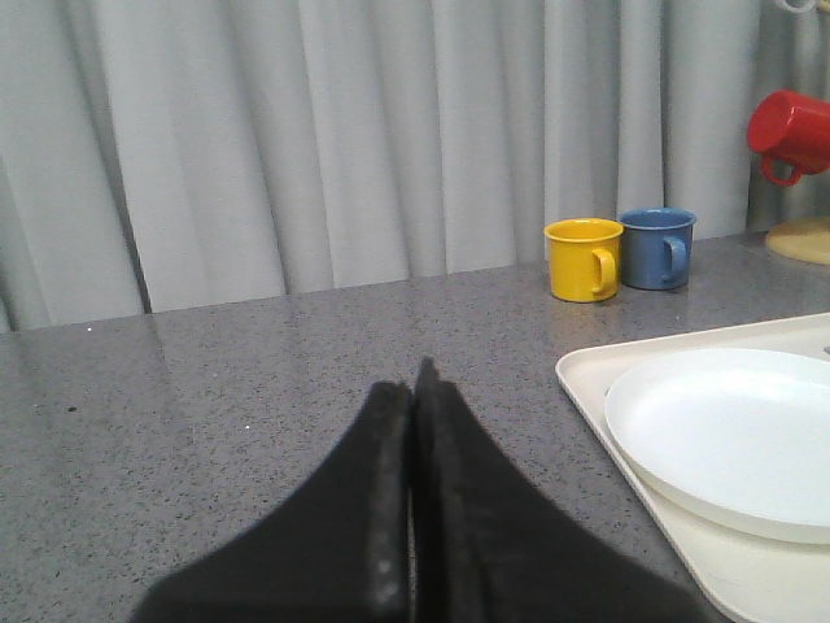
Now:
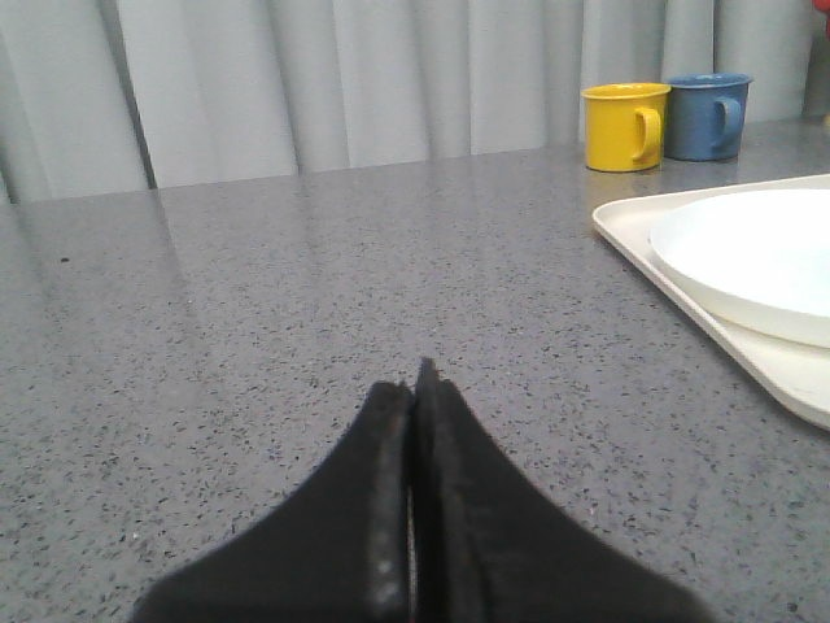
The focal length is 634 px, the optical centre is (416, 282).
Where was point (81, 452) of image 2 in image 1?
out of view
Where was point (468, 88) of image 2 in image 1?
[443, 215]
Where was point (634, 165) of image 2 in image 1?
[594, 297]
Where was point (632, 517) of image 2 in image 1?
out of view
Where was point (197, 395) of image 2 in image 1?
hidden
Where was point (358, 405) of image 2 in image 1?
hidden
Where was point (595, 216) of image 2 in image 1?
[558, 369]
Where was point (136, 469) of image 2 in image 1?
out of view
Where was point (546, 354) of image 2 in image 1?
hidden
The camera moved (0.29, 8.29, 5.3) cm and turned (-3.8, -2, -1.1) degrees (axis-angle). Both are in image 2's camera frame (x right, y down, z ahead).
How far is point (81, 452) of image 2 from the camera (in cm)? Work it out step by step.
Match in image 1: out of view, so can't triangulate
Depth by eye ~ 26.7 cm
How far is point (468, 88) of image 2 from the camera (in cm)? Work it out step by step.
Match in image 1: (443, 215)
Lens distortion: small
Corrected for the turn = (443, 215) rotated by (3.8, 2, 1.1) degrees = (467, 173)
Disparity in y = 173 - 88 = 85 px
Pixels from centre = 173 - 282 = -109 px
Depth = (focal length * move down - pixels from centre * move ahead) / disparity = (634 * 8.29 - (-109) * 5.3) / 85 = (5255.86 - (-577.7)) / 85 = 5833.56 / 85 = 68.6 cm
